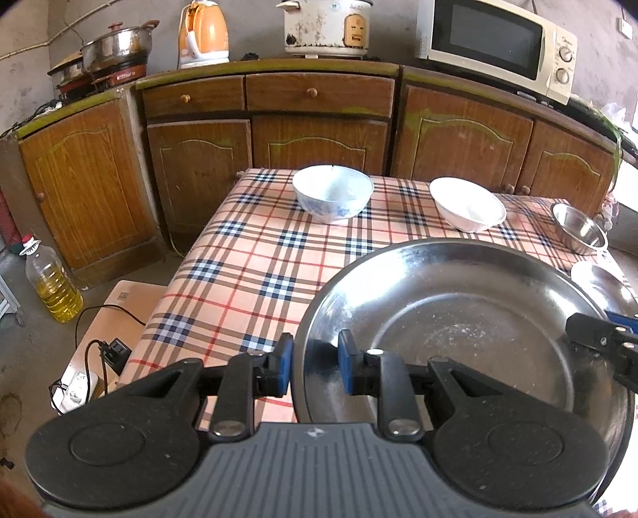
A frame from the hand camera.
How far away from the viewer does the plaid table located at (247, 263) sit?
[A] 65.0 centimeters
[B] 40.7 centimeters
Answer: B
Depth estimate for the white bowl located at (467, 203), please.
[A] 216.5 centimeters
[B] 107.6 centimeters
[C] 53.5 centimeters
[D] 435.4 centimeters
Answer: C
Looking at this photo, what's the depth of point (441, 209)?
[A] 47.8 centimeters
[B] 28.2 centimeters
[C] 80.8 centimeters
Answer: A
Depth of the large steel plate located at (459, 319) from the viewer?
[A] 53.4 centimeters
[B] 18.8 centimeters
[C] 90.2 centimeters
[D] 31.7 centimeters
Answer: B
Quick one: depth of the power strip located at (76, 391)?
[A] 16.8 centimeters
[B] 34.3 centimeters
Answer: B
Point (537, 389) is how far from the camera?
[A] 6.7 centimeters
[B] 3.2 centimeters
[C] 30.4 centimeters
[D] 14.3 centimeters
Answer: D
